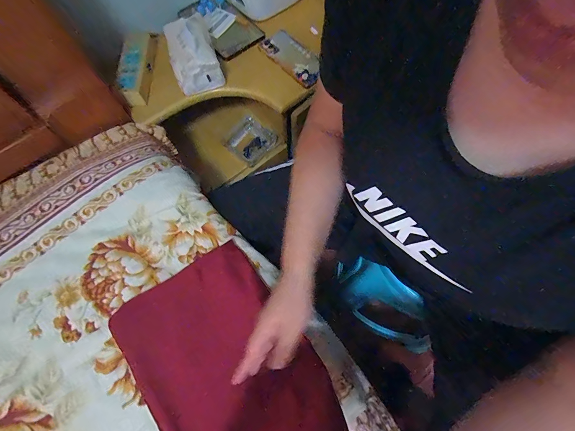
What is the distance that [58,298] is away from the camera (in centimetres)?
45.1

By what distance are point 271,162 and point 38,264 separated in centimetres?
51.4

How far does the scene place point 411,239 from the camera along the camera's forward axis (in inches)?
11.27

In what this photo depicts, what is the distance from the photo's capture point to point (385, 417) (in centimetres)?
43.0

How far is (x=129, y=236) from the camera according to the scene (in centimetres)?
48.5

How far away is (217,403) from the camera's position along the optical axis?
0.39 meters

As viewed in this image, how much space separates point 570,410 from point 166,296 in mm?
445

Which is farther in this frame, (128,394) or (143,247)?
(143,247)

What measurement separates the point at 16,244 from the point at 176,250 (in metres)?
0.25

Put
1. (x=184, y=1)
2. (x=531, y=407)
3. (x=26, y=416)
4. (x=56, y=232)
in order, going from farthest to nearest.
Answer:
(x=184, y=1)
(x=56, y=232)
(x=26, y=416)
(x=531, y=407)

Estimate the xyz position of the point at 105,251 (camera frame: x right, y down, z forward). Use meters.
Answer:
(-0.285, 0.057, 0.476)

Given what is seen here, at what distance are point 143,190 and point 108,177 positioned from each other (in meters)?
0.06

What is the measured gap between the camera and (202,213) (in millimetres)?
497

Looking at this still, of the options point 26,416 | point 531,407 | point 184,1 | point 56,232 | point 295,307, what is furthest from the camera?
point 184,1

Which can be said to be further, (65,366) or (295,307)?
(65,366)

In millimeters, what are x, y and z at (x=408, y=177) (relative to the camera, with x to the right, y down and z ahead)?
(108, -34, 270)

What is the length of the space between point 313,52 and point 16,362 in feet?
2.83

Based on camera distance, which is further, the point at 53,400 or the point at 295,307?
the point at 53,400

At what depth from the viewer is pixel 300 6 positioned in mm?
745

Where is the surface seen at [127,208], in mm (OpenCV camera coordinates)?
(-260, -11, 497)

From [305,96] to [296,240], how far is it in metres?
0.41

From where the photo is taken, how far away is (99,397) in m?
0.41

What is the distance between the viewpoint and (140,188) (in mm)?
505
